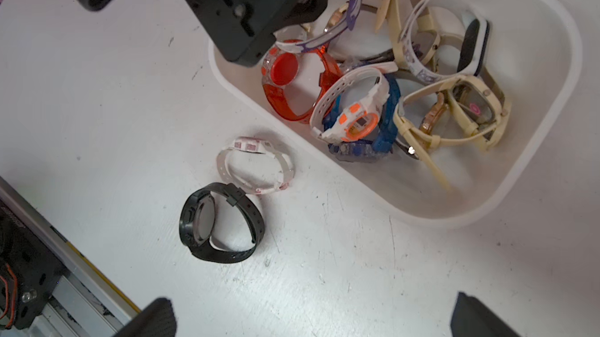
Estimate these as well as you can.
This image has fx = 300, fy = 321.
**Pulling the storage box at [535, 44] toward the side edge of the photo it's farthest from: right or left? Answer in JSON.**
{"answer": "left"}

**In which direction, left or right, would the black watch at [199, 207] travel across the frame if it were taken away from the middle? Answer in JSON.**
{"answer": "left"}

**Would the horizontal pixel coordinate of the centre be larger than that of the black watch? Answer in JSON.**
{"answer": "yes"}

